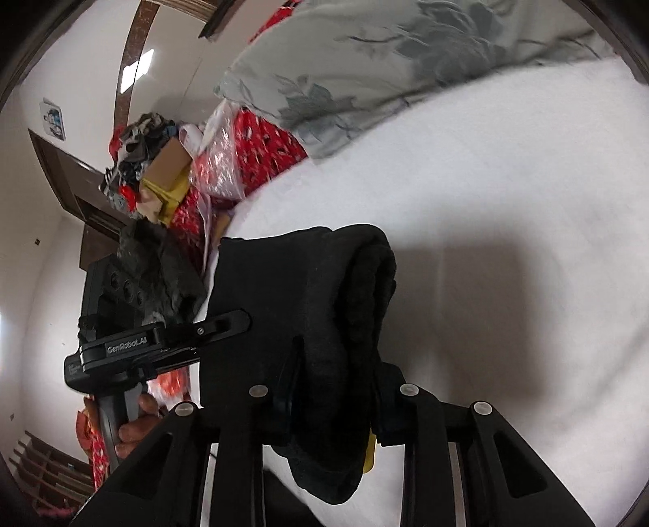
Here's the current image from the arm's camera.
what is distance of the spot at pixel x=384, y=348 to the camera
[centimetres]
~18.2 cm.
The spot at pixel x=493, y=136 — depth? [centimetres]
~17.2 cm.
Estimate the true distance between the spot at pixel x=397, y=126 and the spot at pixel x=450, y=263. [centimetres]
~24.6 cm.
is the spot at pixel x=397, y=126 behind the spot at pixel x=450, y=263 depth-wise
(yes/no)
Yes.
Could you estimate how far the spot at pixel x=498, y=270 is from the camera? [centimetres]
~13.9 cm.
